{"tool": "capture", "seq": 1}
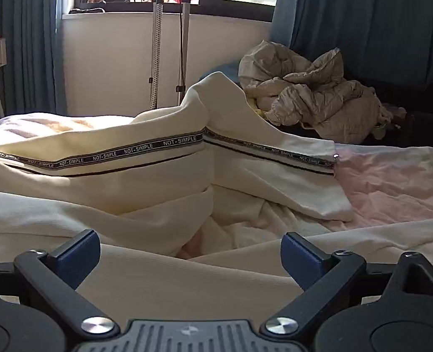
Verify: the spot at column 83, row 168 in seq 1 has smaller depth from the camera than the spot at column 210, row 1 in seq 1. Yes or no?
yes
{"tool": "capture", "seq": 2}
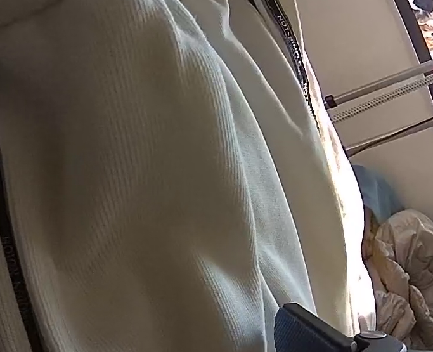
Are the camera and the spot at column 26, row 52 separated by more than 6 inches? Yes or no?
no
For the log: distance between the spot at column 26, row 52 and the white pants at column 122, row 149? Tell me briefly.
Roughly 1.3 inches in a straight line.
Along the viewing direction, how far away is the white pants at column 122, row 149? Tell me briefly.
About 4.3 inches from the camera.
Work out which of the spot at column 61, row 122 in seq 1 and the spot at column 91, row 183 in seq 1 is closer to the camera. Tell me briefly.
Should be the spot at column 91, row 183 in seq 1.
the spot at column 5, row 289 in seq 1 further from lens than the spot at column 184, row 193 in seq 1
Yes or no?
no
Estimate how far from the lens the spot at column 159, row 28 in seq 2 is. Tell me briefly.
Depth: 4.1 inches.
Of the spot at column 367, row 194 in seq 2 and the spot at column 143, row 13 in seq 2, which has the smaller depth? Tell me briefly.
The spot at column 143, row 13 in seq 2, it seems.
